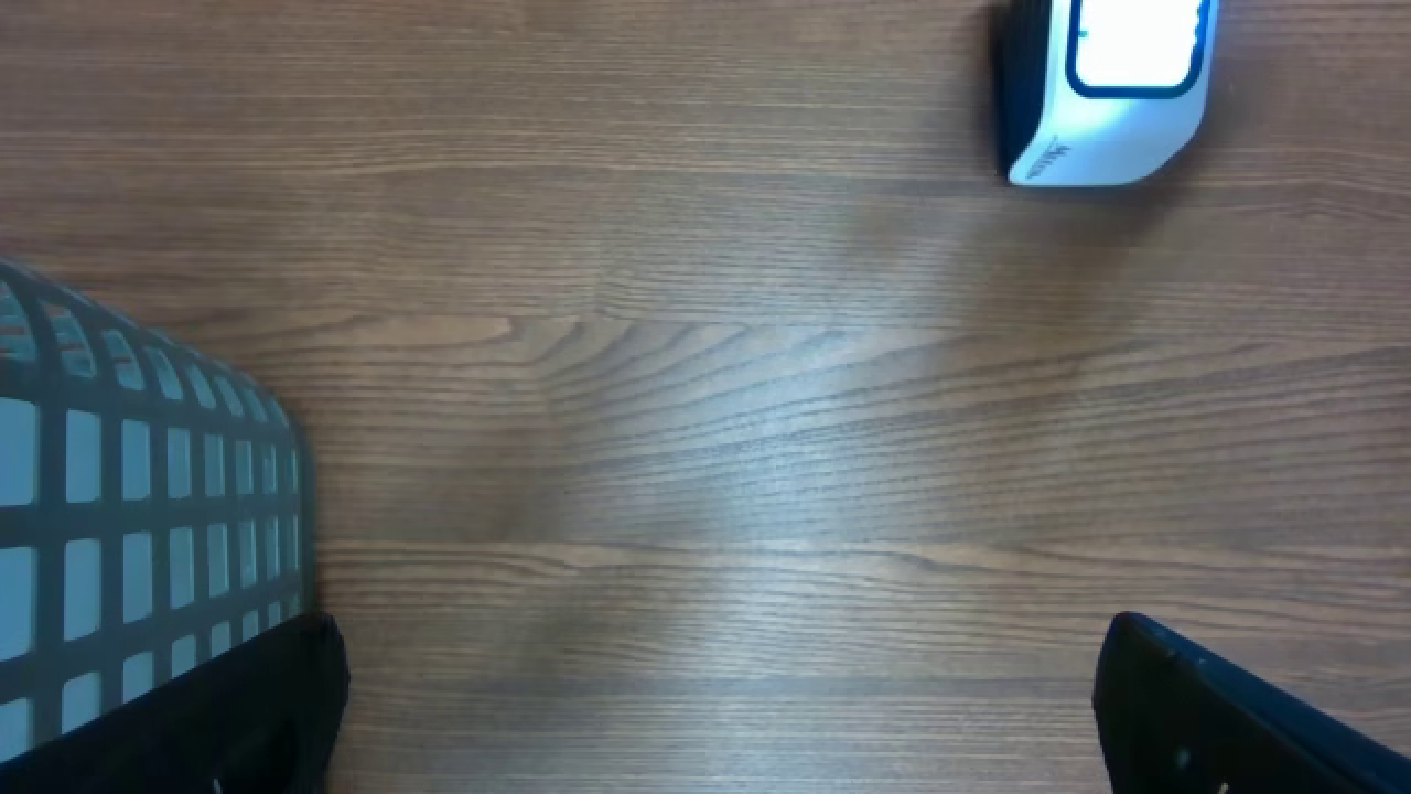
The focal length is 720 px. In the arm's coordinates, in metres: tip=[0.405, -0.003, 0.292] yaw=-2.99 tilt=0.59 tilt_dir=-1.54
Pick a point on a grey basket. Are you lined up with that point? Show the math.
Grey basket: pixel (155, 453)
Spot straight below the gripper: (663, 534)
Error right in the image: about -0.169 m
Error up in the image: about 0.033 m
Image right, in the arm's axes = (cos(yaw), sin(yaw)) = (cos(-2.99), sin(-2.99)) = (-0.989, -0.151)
Image up, in the arm's axes = (-sin(yaw), cos(yaw)) = (0.151, -0.989)
Move = error right * image right + error up * image up = -0.169 * (-0.989, -0.151) + 0.033 * (0.151, -0.989) = (0.172, -0.007) m
Target = tip + move = (0.405, -0.003) + (0.172, -0.007) = (0.577, -0.010) m
Length of the move = sqrt(0.172^2 + (-0.007)^2) = 0.172 m
Lined up (within 0.02 m)? 0.172 >= 0.02, so no
